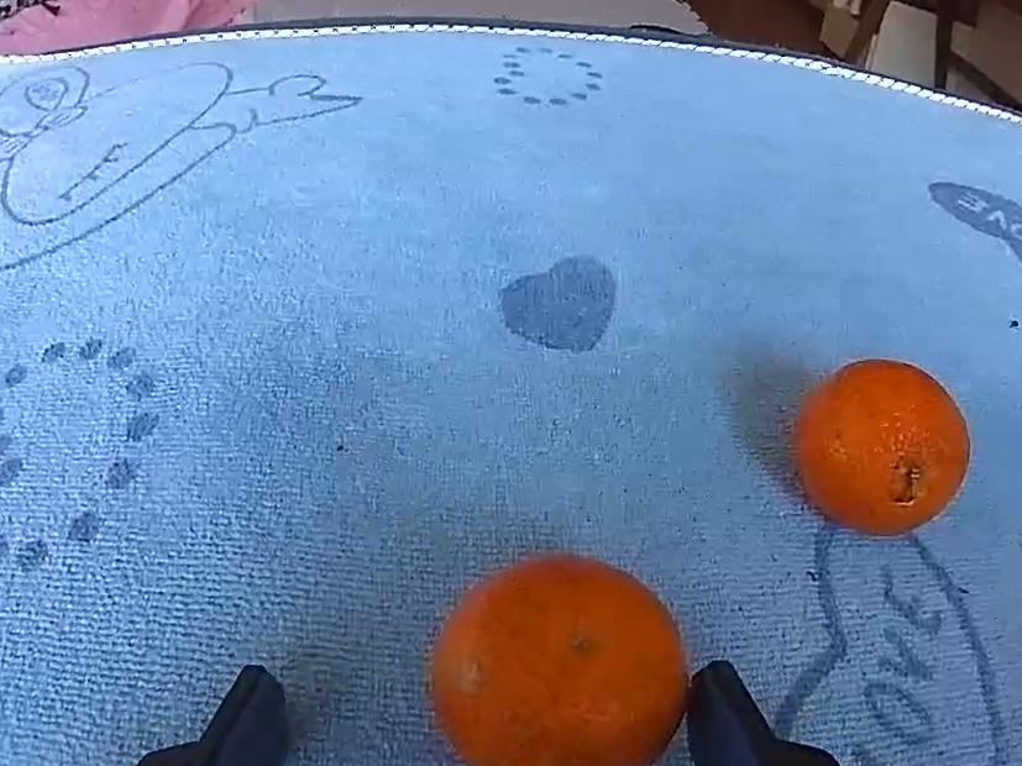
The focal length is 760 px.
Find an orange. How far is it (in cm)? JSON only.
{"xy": [559, 665], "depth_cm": 10.6}
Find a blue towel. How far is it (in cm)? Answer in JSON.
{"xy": [155, 370], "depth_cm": 17.0}
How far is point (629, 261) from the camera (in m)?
0.21
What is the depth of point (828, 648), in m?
0.14
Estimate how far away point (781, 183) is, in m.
0.25
